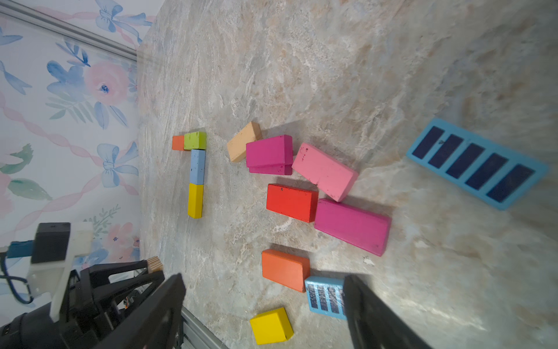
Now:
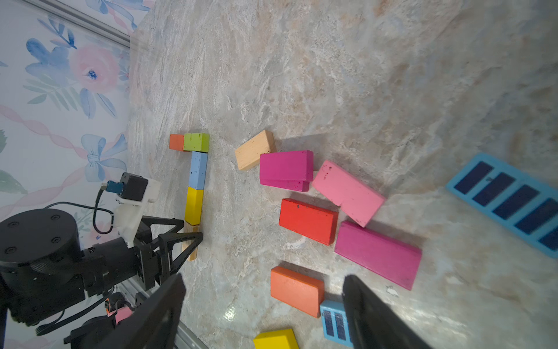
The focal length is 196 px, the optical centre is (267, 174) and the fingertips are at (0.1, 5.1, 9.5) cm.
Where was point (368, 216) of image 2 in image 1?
[341, 191]
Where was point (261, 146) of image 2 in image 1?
[248, 137]
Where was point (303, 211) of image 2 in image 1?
[287, 193]
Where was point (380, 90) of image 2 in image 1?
[348, 71]
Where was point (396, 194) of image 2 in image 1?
[367, 168]
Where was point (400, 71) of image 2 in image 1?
[364, 52]
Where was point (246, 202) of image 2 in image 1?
[240, 192]
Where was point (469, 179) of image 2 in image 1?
[424, 144]
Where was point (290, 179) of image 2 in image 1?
[271, 164]
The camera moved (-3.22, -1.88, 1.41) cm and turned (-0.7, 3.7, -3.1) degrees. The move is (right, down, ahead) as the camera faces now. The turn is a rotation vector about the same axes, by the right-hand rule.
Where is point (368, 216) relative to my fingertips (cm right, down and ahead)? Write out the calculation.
In image 1: (341, 191)
Lens distortion: small
Corrected for the turn = (341, 191) rotated by (0.7, -3.7, 3.1) degrees = (326, 192)
Parallax in x = 326 - 368 = -42 px
Pixels from centre = 326 - 267 = 59 px
Depth = (focal length * move right - pixels from centre * move ahead) / parallax = (196 * (-3.22) - 59 * 1.41) / (-42) = (-631.12 - 83.19) / (-42) = -714.31 / (-42) = 17.0 cm
Right of the camera ~ 8.9 cm
Down from the camera ~ 3.4 cm
From the fingertips = (right, down, depth) - fingertips = (8.9, 3.4, 17.0) - (0.1, 5.1, 9.5) = (8.8, -1.7, 7.5) cm
Between the fingers? no
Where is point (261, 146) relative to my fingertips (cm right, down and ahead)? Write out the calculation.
In image 1: (248, 137)
Lens distortion: small
Corrected for the turn = (248, 137) rotated by (0.7, -3.7, 3.1) degrees = (237, 133)
Parallax in x = 237 - 261 = -24 px
Pixels from centre = 237 - 267 = -30 px
Depth = (focal length * move right - pixels from centre * move ahead) / parallax = (196 * (-3.22) - (-30) * 1.41) / (-24) = (-631.12 - (-42.3)) / (-24) = -588.82 / (-24) = 24.5 cm
Right of the camera ~ -0.7 cm
Down from the camera ~ -3.2 cm
From the fingertips = (right, down, depth) - fingertips = (-0.7, -3.2, 24.5) - (0.1, 5.1, 9.5) = (-0.8, -8.3, 15.0) cm
Between the fingers? no
